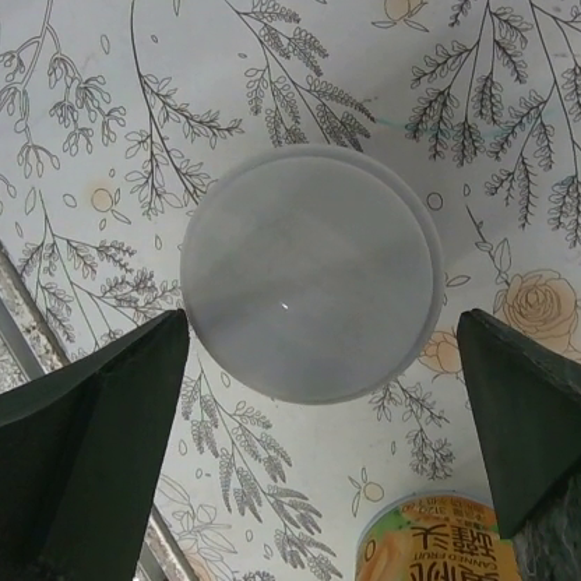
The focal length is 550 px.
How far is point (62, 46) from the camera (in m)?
0.207
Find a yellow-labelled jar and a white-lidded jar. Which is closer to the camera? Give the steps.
Yellow-labelled jar: pixel (440, 546), depth ≈ 18.6 cm
White-lidded jar: pixel (310, 271), depth ≈ 13.2 cm
Depths: 13.2 < 18.6
Answer: white-lidded jar
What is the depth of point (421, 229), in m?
0.128
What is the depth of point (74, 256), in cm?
22.1
